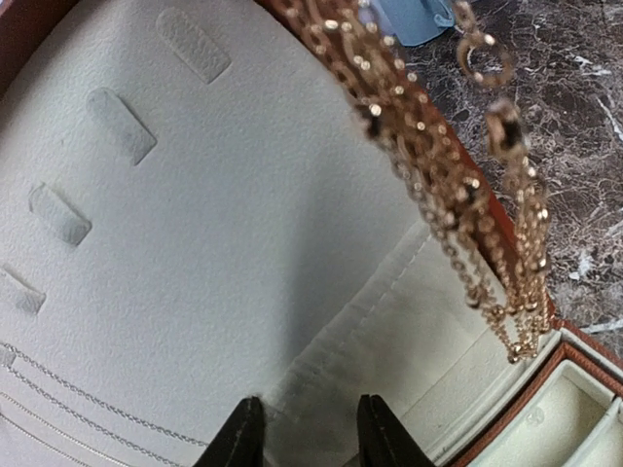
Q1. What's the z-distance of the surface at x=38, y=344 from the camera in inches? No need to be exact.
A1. Close to 3 in.

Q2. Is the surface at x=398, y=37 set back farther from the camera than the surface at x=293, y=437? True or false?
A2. true

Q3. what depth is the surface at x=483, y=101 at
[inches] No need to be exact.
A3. 10 in or so.

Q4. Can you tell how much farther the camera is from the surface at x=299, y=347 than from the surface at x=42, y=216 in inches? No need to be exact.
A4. Roughly 1 in.

